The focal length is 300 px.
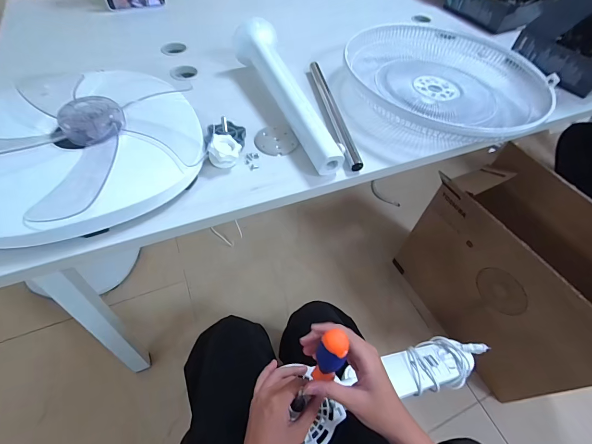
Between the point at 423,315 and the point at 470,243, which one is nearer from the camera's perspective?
the point at 470,243

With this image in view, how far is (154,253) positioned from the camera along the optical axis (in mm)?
1216

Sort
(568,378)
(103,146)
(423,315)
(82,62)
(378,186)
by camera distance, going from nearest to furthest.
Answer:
(103,146) < (82,62) < (568,378) < (423,315) < (378,186)

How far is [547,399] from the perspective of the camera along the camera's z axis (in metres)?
0.948

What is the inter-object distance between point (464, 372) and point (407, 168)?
0.430m

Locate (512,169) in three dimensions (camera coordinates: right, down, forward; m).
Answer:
(0.648, -0.157, 0.912)

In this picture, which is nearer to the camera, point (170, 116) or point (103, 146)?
point (103, 146)

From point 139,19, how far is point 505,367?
1.491 meters

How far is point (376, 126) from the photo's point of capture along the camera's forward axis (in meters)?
0.626

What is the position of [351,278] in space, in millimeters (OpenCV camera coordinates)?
(234, 238, 1284)

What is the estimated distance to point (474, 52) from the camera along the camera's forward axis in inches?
30.49

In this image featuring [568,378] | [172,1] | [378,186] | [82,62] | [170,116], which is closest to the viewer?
[170,116]

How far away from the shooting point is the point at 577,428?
93.2 centimetres

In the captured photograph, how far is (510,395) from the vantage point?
0.973m

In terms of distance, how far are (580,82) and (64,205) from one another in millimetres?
1050

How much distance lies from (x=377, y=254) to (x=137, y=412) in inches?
39.42

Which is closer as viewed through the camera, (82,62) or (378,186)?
(82,62)

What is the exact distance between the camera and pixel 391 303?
4.010ft

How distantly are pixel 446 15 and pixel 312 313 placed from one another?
1.014 metres

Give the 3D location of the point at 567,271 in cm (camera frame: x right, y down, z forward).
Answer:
(75.6, 13.8, 84.8)

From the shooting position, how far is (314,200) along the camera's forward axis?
4.300 feet

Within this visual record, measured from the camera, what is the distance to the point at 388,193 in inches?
58.28

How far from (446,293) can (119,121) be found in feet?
3.540
